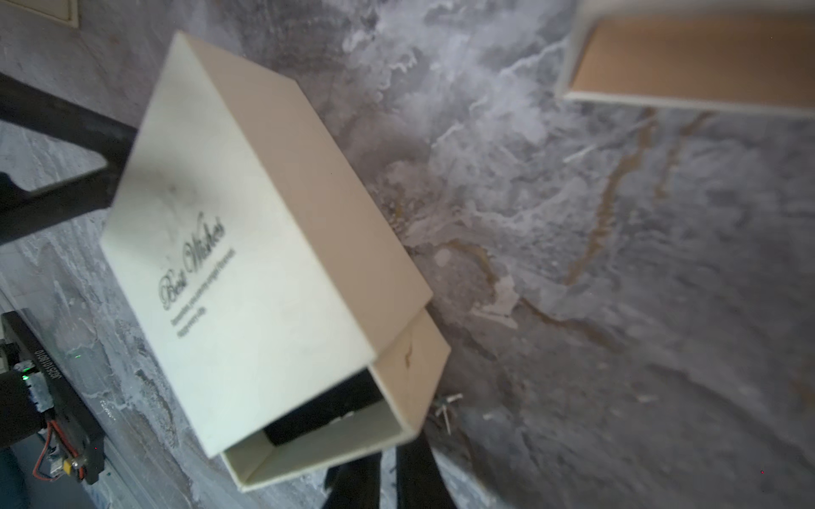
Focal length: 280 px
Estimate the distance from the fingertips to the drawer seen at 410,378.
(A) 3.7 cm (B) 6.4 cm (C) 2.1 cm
A
